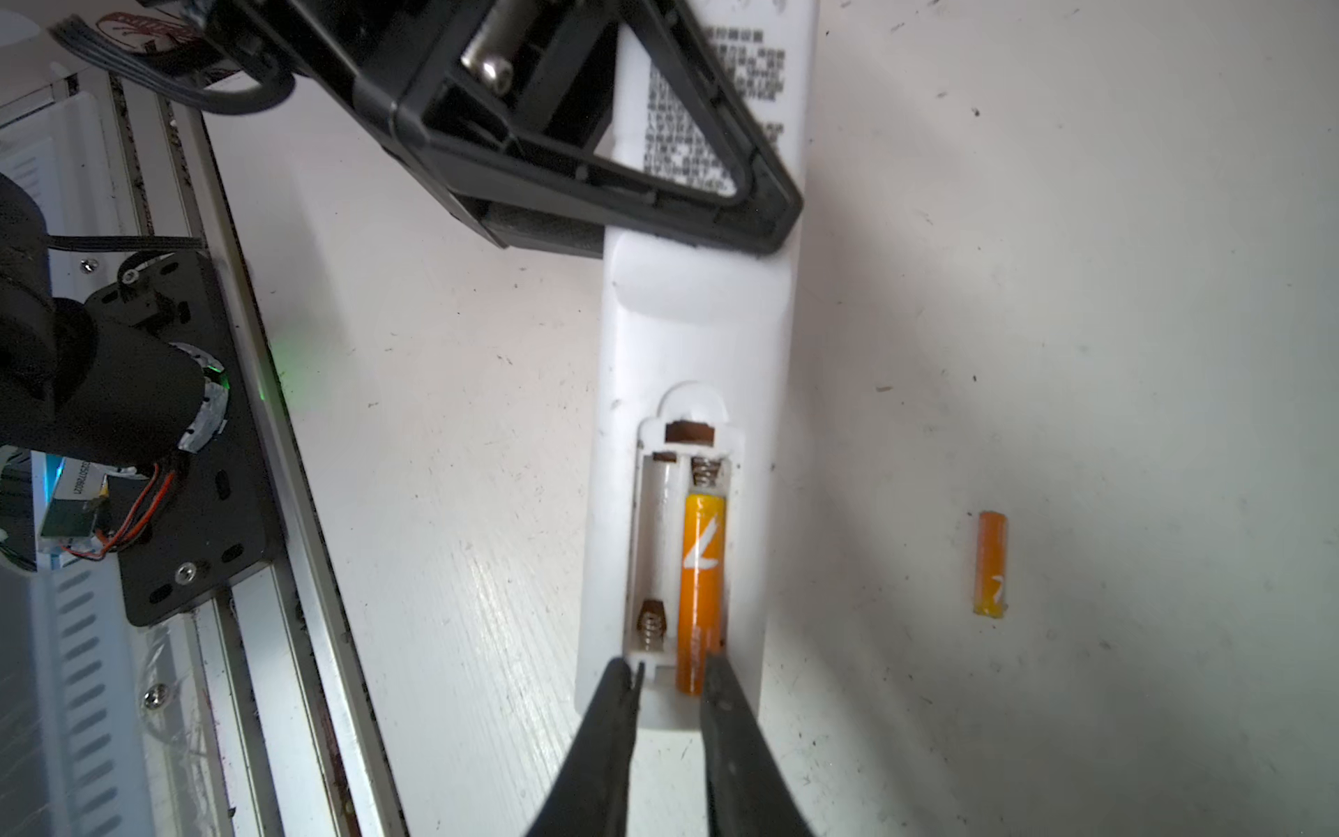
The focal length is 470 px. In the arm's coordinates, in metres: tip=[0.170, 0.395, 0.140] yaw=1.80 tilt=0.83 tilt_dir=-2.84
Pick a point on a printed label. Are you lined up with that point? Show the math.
Printed label: at (676, 126)
Going straight down, the gripper lands at: (668, 667)
Error right in the picture ≈ 0.005 m
Error up in the picture ≈ 0.111 m
Picture right, in the arm's axes = (cos(yaw), sin(yaw)) = (cos(1.80), sin(1.80)) = (-0.227, 0.974)
Picture up, in the arm's axes = (-sin(yaw), cos(yaw)) = (-0.974, -0.227)
Move = error right * picture right + error up * picture up = 0.005 * (-0.227, 0.974) + 0.111 * (-0.974, -0.227) = (-0.109, -0.020) m
Target = tip + move = (0.170, 0.395) + (-0.109, -0.020) = (0.061, 0.375) m
Length of the move = sqrt((-0.109)^2 + (-0.020)^2) = 0.111 m
Lined up (within 0.02 m)? 0.111 >= 0.02, so no
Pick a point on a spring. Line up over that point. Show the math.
Spring: at (708, 471)
Going straight down, the gripper lands at: (668, 667)
Error right in the picture ≈ 0.011 m
Error up in the picture ≈ 0.042 m
Picture right, in the arm's axes = (cos(yaw), sin(yaw)) = (cos(1.80), sin(1.80)) = (-0.227, 0.974)
Picture up, in the arm's axes = (-sin(yaw), cos(yaw)) = (-0.974, -0.227)
Move = error right * picture right + error up * picture up = 0.011 * (-0.227, 0.974) + 0.042 * (-0.974, -0.227) = (-0.043, 0.001) m
Target = tip + move = (0.170, 0.395) + (-0.043, 0.001) = (0.127, 0.396) m
Length of the move = sqrt((-0.043)^2 + 0.001^2) = 0.043 m
Lined up to begin with (within 0.02 m)? 0.043 >= 0.02, so no
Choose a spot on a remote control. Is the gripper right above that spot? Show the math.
Remote control: at (689, 319)
Going straight down, the gripper lands at: (668, 667)
Error right in the picture ≈ 0.008 m
Error up in the picture ≈ 0.072 m
Picture right, in the arm's axes = (cos(yaw), sin(yaw)) = (cos(1.80), sin(1.80)) = (-0.227, 0.974)
Picture up, in the arm's axes = (-sin(yaw), cos(yaw)) = (-0.974, -0.227)
Move = error right * picture right + error up * picture up = 0.008 * (-0.227, 0.974) + 0.072 * (-0.974, -0.227) = (-0.072, -0.009) m
Target = tip + move = (0.170, 0.395) + (-0.072, -0.009) = (0.098, 0.386) m
Length of the move = sqrt((-0.072)^2 + (-0.009)^2) = 0.073 m
Lined up (within 0.02 m)? 0.073 >= 0.02, so no
